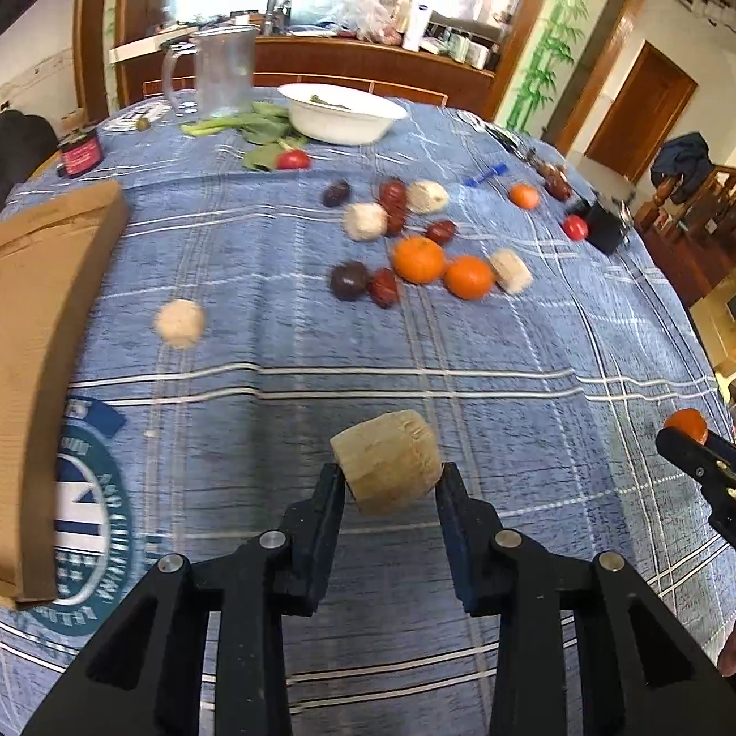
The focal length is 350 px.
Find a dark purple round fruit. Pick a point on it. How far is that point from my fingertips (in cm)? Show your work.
Where the fingertips would meet: at (389, 471), depth ≈ 13.1 cm
Dark purple round fruit: at (347, 281), depth ≈ 20.6 cm
Ahead = object depth - fingertip depth = 20.6 - 13.1 = 7.5 cm
Right of the fingertips ≈ -2.6 cm
Down from the fingertips ≈ -9.6 cm
Straight-line distance = √(ahead² + right² + down²) = √(7.5² + (-2.6)² + (-9.6)²) = 12.5 cm
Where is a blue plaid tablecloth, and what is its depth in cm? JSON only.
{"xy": [504, 352], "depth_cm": 22.4}
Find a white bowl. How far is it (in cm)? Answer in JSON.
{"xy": [342, 116], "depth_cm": 28.1}
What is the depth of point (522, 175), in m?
0.387
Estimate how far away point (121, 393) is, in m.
0.152
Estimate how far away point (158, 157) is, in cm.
27.2
